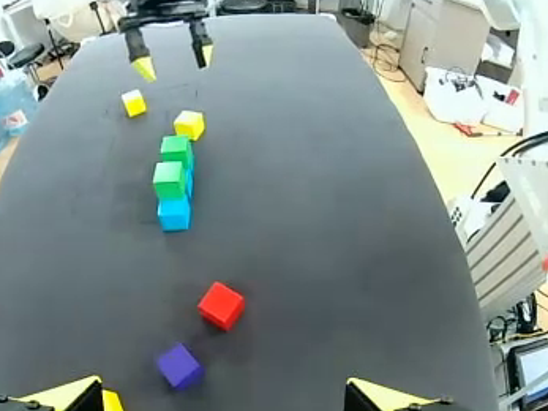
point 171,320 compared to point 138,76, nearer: point 171,320
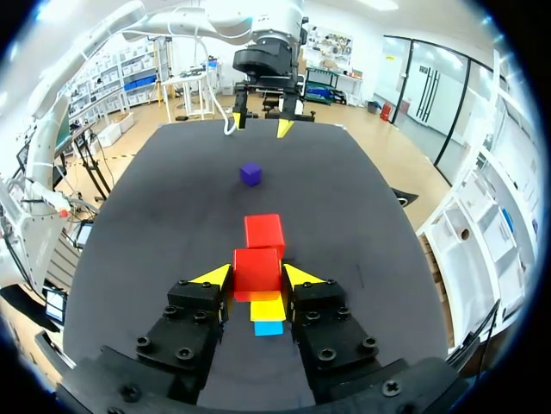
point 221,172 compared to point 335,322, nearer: point 335,322
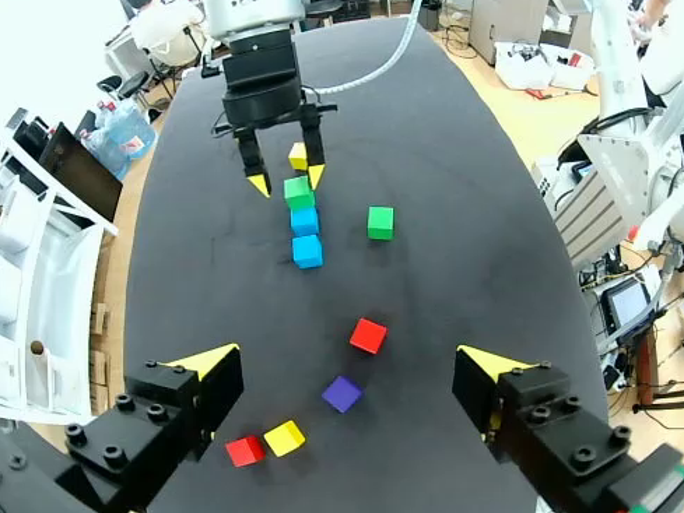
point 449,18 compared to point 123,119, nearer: point 123,119
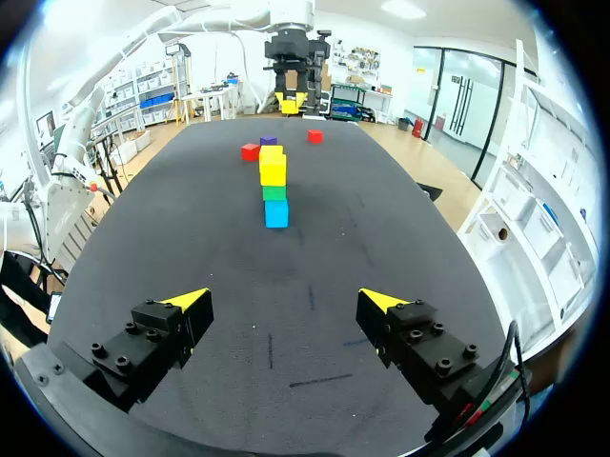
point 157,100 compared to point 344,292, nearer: point 344,292
